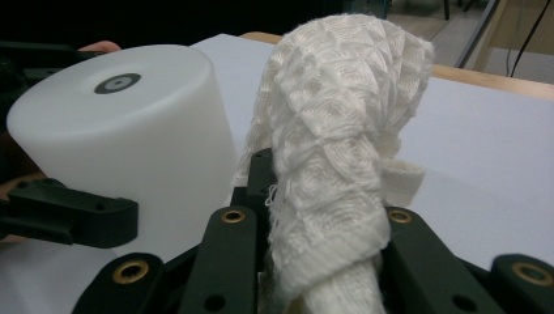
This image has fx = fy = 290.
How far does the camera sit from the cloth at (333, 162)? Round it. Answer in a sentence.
As far as I can tell, the cloth at (333, 162) is 6 cm from the camera.
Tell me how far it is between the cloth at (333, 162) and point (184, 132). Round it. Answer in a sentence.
Taking depth into account, the cloth at (333, 162) and point (184, 132) are 8 cm apart.
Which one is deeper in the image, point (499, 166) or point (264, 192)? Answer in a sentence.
Of the two, point (264, 192) and point (499, 166), the farther is point (499, 166).
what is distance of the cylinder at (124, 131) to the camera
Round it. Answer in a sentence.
Measured from the camera, the cylinder at (124, 131) is 10 cm away.
